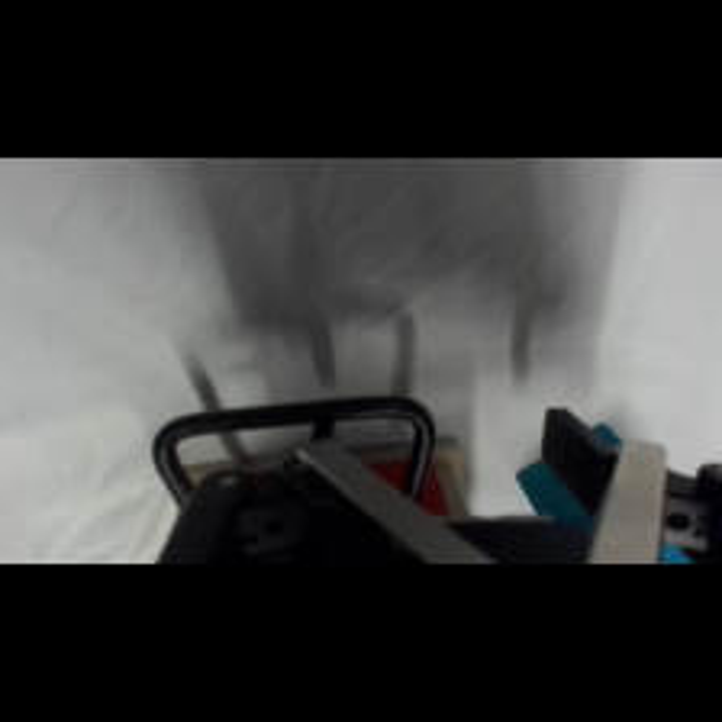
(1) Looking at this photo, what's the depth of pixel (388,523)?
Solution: 78 mm.
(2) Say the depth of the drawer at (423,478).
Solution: 148 mm.
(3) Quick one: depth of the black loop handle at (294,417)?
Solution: 138 mm.
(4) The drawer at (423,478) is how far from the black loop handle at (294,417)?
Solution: 54 mm.
